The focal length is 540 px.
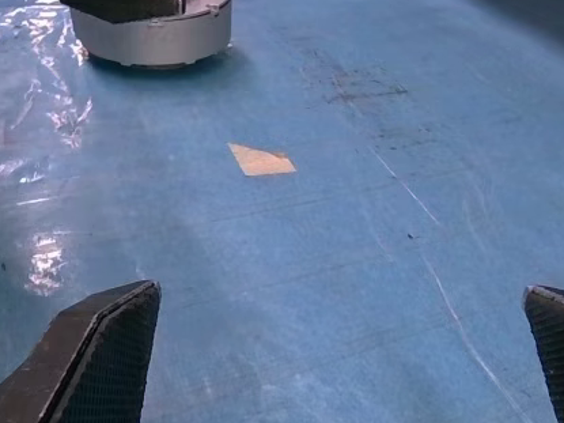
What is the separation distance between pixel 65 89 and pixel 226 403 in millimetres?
209

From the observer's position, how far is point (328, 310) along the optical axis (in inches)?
7.34

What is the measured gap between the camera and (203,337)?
0.17 metres

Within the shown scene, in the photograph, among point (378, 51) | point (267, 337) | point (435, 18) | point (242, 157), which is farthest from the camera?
point (435, 18)

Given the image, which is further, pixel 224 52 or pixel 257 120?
pixel 224 52

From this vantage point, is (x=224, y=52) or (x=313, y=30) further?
(x=313, y=30)

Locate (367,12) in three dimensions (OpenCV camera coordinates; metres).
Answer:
(0.069, -0.160, 0.443)

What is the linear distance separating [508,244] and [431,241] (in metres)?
0.03

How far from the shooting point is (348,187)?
9.70 inches

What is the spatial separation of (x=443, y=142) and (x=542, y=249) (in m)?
0.09

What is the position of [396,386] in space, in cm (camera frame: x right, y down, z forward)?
(3.6, 5.5, 16.4)

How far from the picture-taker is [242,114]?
0.951 feet

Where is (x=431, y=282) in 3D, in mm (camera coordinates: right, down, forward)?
(57, 27, 203)

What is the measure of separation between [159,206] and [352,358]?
4.04 inches

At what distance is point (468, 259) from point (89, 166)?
16.7 centimetres

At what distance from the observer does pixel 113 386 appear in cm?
7.8

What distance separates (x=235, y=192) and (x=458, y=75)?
204 mm

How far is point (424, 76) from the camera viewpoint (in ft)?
1.16

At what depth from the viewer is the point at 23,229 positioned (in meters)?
0.20

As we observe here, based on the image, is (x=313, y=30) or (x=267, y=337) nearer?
(x=267, y=337)

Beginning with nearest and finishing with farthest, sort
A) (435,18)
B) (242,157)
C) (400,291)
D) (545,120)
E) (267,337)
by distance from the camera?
(267,337), (400,291), (242,157), (545,120), (435,18)

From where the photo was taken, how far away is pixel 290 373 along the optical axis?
0.541 feet

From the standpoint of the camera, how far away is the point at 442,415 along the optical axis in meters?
0.16
